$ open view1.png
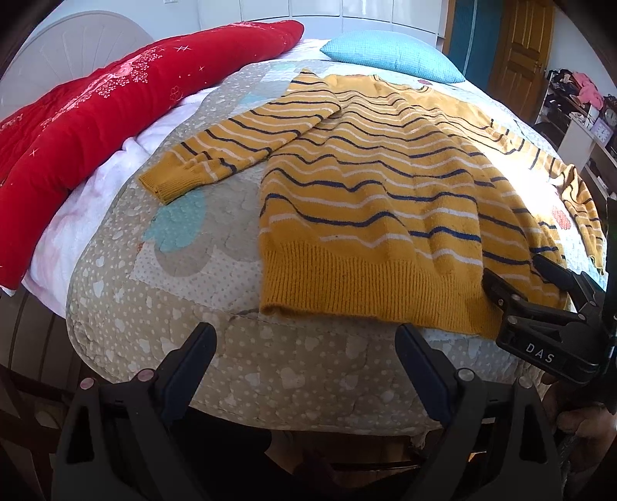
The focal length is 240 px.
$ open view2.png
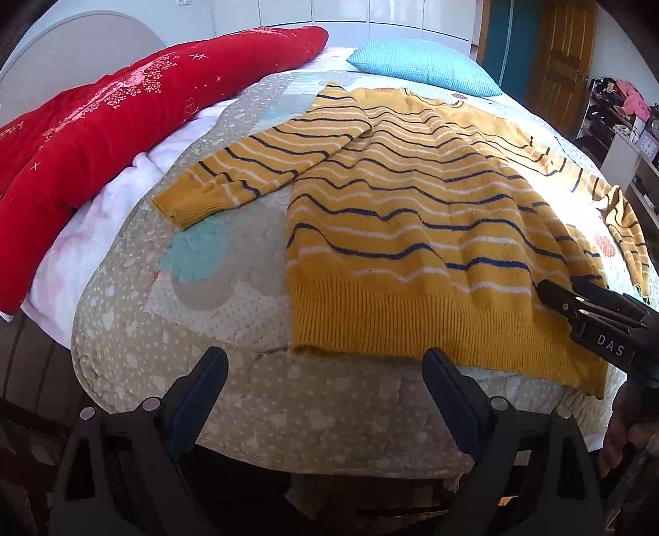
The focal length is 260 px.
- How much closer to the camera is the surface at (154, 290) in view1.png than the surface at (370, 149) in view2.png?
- 10.8 cm
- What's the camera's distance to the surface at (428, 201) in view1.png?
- 18.4 cm
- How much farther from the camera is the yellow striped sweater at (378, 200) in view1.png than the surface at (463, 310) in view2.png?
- 3.2 cm
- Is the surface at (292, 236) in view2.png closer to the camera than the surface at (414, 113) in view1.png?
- Yep
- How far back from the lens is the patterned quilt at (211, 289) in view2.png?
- 16.5 cm
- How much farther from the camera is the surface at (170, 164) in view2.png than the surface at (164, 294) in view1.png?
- 14.7 cm
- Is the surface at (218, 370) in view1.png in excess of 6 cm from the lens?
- Yep
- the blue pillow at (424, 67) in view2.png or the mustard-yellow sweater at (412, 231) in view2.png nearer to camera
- The mustard-yellow sweater
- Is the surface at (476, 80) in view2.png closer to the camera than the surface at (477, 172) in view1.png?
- Nope
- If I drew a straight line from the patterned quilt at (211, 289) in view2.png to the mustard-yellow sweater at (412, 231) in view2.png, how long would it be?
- 14.9 cm
